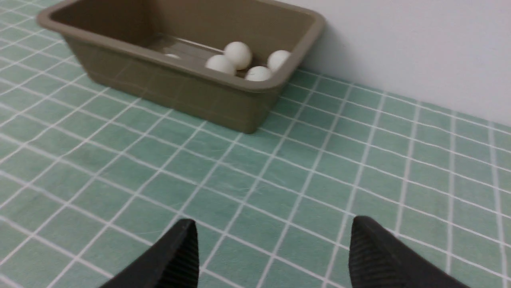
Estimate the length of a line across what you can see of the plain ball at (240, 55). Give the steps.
Actual size ≈ 4.0 cm
Edges: (230, 43), (248, 65)
Size in the image = √((248 − 230)² + (65 − 43)²) = 28 px
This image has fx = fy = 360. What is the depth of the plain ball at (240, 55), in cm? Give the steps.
Depth = focal length × actual size / size in the image = 360 × 4.0 / 28 = 51.4 cm
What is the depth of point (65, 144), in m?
0.40
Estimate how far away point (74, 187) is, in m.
0.35
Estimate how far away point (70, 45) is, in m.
0.44
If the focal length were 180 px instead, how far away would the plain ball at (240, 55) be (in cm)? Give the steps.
Depth = focal length × actual size / size in the image = 180 × 4.0 / 28 = 25.7 cm
